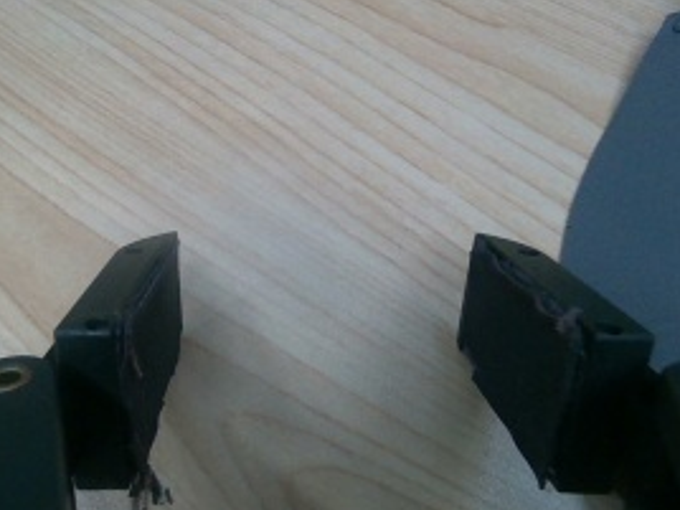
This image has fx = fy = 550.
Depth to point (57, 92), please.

134 mm

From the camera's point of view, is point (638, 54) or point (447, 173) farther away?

point (638, 54)

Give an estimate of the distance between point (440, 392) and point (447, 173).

53 mm

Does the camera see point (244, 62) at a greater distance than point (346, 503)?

yes

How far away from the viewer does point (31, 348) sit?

102 mm

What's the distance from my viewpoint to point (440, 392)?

108 mm

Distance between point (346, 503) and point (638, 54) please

142 mm

